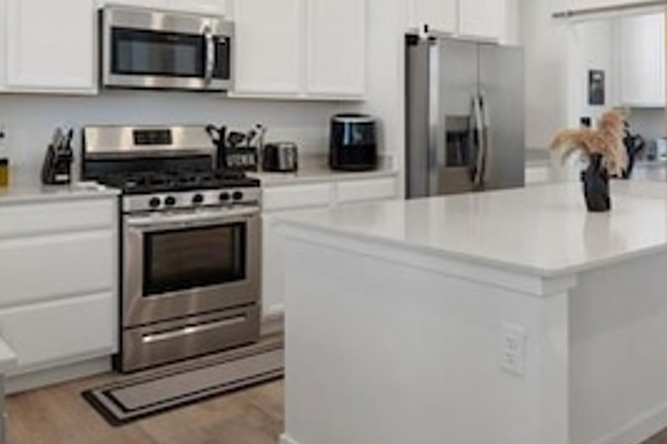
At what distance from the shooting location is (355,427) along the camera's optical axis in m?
2.33

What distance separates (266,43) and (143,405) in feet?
7.10

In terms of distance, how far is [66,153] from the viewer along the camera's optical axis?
3.60 metres

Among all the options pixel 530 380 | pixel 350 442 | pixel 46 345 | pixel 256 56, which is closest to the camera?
pixel 530 380

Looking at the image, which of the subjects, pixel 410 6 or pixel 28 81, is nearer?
pixel 28 81

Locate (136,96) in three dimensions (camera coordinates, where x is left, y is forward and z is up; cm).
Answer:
(114, 397, 75)

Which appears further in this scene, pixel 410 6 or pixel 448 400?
pixel 410 6

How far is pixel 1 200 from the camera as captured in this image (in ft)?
10.1

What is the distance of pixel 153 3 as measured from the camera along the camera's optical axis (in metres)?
3.66

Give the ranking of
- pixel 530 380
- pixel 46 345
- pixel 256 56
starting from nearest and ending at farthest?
pixel 530 380 → pixel 46 345 → pixel 256 56

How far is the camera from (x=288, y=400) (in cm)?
262

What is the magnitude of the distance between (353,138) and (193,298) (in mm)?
1514

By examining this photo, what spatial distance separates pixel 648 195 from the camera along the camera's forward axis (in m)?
3.13

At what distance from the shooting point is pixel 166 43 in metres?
3.71

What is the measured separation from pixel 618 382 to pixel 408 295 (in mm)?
1052

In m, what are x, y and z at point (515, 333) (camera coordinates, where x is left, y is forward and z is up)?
(-0.46, 1.75, -0.27)

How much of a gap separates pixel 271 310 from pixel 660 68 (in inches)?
174

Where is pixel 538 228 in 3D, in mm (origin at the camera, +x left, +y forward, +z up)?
(-679, 2244, -11)

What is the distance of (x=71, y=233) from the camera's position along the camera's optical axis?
10.8ft

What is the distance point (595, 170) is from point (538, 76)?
3.31m

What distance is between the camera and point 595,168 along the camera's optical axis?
2598 millimetres

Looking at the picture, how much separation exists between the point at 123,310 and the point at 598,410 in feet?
7.20

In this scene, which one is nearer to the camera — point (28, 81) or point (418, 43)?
point (28, 81)
